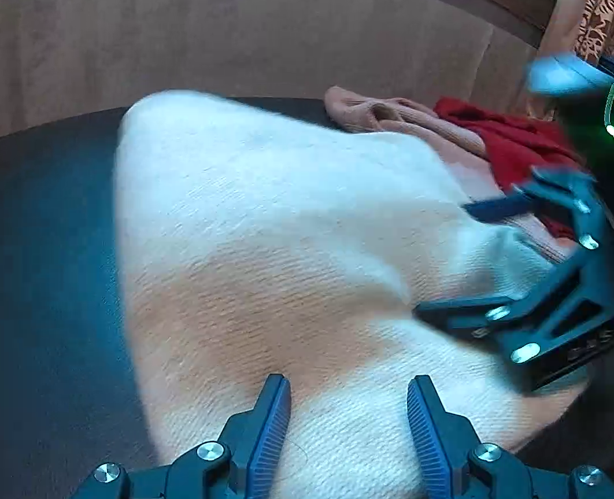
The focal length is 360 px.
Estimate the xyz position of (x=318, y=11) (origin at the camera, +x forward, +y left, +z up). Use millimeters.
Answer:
(597, -8, 476)

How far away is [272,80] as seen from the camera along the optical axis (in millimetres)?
680

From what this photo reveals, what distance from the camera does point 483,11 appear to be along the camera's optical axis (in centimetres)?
63.8

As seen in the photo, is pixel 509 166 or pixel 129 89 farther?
pixel 129 89

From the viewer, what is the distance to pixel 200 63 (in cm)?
61.5

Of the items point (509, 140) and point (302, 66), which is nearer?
point (509, 140)

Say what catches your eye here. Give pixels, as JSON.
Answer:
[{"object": "worktop", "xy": [9, 261]}]

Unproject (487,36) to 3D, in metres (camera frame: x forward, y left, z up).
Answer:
(0.689, -0.423, 0.547)

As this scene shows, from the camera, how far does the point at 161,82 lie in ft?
2.011

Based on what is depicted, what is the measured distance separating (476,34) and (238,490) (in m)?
0.946

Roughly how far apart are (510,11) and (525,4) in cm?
6.1

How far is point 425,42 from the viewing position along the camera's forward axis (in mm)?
682

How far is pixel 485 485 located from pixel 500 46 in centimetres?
98.5

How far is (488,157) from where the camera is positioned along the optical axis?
1.370 feet

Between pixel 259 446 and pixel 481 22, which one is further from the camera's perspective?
pixel 481 22

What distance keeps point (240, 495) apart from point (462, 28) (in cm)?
91.9

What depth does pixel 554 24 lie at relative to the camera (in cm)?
65.4

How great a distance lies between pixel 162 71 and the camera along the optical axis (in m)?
0.598
